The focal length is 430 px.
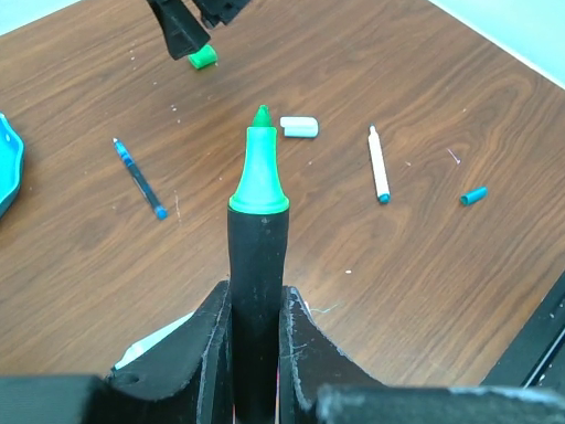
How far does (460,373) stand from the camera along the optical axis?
15.80 inches

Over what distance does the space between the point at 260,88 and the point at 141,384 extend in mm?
526

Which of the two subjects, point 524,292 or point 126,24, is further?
point 126,24

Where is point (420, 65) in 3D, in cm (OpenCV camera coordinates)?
(19.4, -20.5, 60.6)

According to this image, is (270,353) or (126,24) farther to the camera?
(126,24)

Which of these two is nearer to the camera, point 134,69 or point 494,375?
point 494,375

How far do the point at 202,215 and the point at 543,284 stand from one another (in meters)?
0.37

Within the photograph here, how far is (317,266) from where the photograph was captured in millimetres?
443

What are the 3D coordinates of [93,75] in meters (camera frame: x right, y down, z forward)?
(-0.240, -0.173, 0.548)

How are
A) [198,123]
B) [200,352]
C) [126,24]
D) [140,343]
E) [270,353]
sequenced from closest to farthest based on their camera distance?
1. [200,352]
2. [270,353]
3. [140,343]
4. [198,123]
5. [126,24]

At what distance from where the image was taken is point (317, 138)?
0.53m

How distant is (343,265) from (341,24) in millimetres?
382

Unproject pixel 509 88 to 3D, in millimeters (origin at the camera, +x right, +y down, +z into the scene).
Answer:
(316, -171, 599)

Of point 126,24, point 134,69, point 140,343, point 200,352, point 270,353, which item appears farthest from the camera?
point 126,24

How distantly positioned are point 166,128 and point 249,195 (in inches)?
17.20

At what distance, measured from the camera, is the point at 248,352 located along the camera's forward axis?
118 millimetres

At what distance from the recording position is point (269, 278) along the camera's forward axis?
0.11m

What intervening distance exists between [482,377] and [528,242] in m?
0.17

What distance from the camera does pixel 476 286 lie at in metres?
0.45

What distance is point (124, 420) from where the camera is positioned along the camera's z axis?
1.69 inches

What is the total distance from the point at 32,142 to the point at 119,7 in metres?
0.25

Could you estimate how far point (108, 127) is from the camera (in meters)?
0.51

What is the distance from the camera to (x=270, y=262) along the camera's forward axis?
112 millimetres
